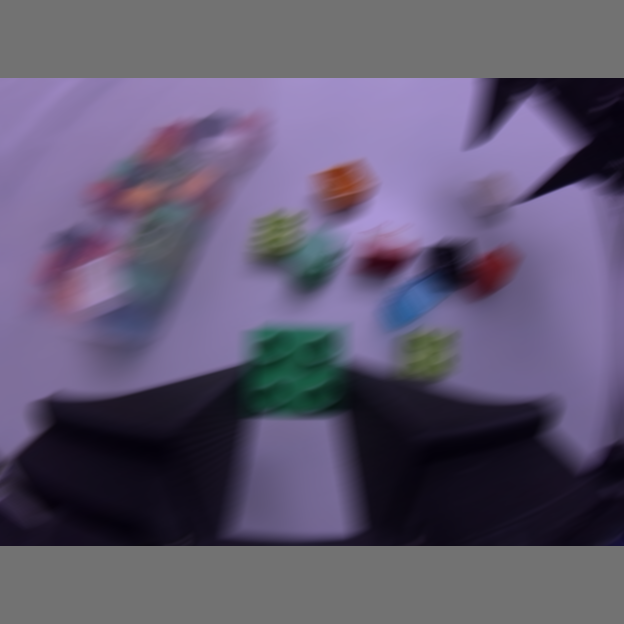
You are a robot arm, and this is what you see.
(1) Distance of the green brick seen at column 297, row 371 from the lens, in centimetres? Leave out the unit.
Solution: 10
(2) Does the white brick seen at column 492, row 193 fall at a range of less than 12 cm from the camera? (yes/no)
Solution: no
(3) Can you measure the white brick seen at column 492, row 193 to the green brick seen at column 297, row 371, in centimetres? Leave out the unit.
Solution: 26
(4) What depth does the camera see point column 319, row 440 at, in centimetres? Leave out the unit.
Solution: 18
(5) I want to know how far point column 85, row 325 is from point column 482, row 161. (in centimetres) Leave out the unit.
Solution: 40
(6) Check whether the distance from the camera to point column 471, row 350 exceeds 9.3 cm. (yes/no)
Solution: yes
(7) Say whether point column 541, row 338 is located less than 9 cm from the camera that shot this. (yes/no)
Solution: no
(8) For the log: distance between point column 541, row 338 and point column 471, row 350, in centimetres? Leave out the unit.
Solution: 9
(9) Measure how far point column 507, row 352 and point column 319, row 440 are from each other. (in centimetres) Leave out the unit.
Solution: 17
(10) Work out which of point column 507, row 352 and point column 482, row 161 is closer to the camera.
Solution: point column 507, row 352
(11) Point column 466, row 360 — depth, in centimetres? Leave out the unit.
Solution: 20
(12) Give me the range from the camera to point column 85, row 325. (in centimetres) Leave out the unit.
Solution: 12
